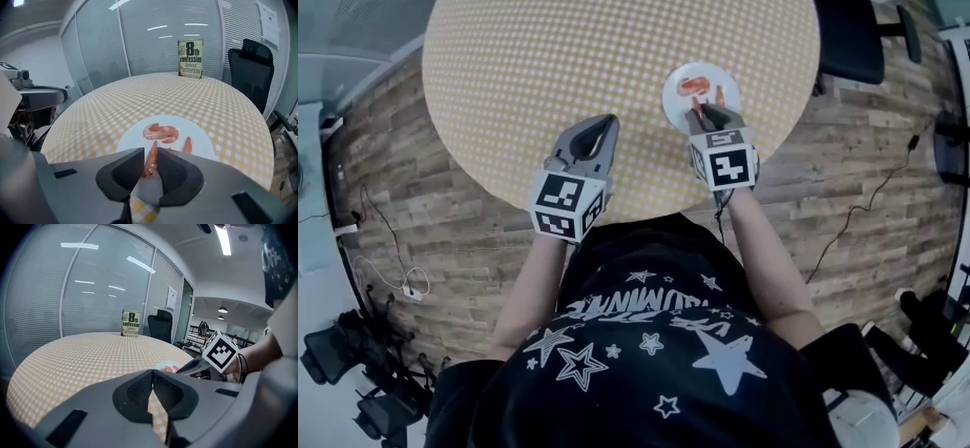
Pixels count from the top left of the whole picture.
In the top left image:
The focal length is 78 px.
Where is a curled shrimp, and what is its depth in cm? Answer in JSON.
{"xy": [162, 131], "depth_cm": 14.0}
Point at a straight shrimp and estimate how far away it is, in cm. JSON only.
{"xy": [187, 145], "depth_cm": 11.0}
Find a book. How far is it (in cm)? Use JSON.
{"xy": [190, 58], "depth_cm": 41.1}
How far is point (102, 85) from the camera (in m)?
1.317
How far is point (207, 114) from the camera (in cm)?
16.7
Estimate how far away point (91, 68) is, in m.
1.185
